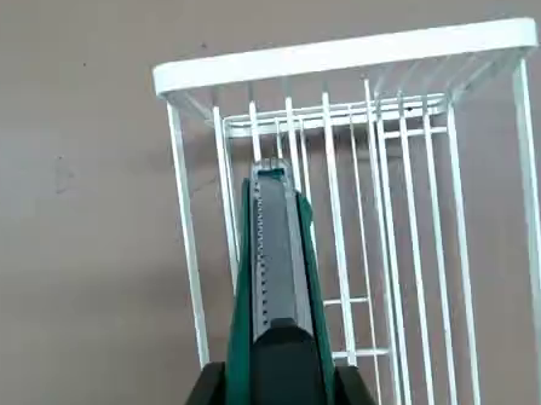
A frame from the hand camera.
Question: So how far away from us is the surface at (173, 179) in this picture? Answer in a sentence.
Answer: The z-distance from the camera to the surface at (173, 179) is 399 millimetres.

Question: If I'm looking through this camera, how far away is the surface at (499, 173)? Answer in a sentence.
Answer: The estimated depth of the surface at (499, 173) from the camera is 367 millimetres.

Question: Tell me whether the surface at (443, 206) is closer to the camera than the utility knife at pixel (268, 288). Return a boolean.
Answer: False

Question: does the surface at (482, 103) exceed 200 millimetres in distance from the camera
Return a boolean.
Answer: True

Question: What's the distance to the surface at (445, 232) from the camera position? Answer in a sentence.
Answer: The scene depth at the surface at (445, 232) is 372 millimetres.

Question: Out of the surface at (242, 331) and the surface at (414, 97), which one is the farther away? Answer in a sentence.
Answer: Between the surface at (414, 97) and the surface at (242, 331), the one that lies farther from the camera is the surface at (414, 97).

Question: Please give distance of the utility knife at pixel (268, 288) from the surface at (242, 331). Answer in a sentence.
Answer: Going straight from the utility knife at pixel (268, 288) to the surface at (242, 331) covers 17 millimetres.

